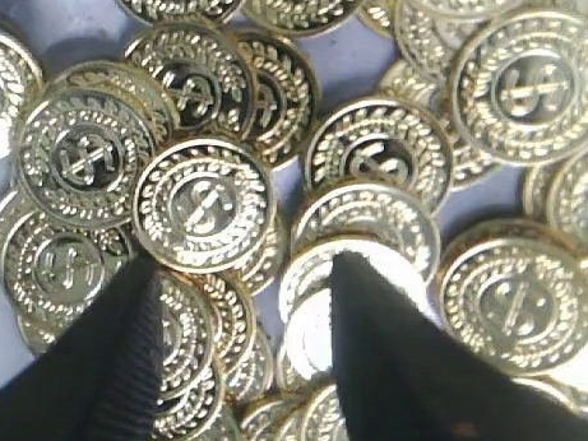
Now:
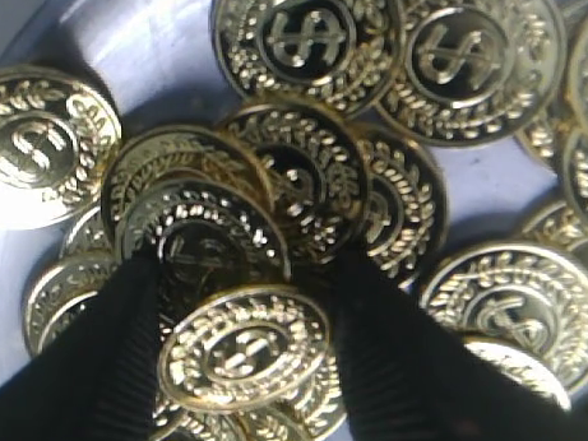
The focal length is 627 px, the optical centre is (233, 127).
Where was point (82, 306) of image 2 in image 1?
[31, 221]
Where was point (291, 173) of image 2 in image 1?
[190, 82]
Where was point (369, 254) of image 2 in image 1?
[266, 136]
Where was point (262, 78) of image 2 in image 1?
[150, 1]
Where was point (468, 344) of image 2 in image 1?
[349, 189]
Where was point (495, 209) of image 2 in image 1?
[354, 78]
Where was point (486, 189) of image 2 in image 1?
[344, 63]
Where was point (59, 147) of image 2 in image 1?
out of view
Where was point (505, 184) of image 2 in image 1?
[358, 56]
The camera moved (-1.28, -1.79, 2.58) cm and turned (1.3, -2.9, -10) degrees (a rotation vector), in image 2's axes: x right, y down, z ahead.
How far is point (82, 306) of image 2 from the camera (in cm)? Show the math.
Same point in image 1: (31, 221)
Lens distortion: small
Without the rotation = (31, 221) rotated by (-1.3, 2.9, 10) degrees = (51, 201)
Shift in y = 201 − 306 = -105 px
Pixels from centre = 201 − 127 = 74 px
Depth = (focal length × move down − pixels from centre × move ahead) ÷ shift = (627 × (-1.79) − 74 × 2.58) ÷ (-105) = (-1122.33 − 190.92) ÷ (-105) = -1313.25 ÷ (-105) = 12.5 cm
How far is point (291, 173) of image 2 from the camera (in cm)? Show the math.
Same point in image 1: (190, 82)
Lens distortion: small
Without the rotation = (190, 82) rotated by (-1.3, 2.9, 10) degrees = (229, 92)
Shift in y = 92 − 173 = -81 px
Pixels from centre = 92 − 127 = -35 px
Depth = (focal length × move down − pixels from centre × move ahead) ÷ shift = (627 × (-1.79) − (-35) × 2.58) ÷ (-81) = (-1122.33 − (-90.3)) ÷ (-81) = -1032.03 ÷ (-81) = 12.7 cm
